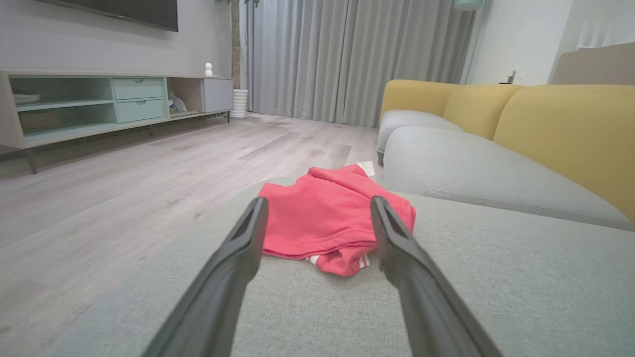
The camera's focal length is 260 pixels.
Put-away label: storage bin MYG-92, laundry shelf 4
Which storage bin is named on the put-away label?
Bin MYG-92
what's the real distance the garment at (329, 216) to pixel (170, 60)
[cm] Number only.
285
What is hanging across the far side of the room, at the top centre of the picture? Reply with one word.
Curtains
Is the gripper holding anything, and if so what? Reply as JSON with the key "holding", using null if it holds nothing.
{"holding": null}
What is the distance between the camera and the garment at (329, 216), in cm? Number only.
30
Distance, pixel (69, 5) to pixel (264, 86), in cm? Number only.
250
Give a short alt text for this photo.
Gripper facing a crumpled red garment in a living room
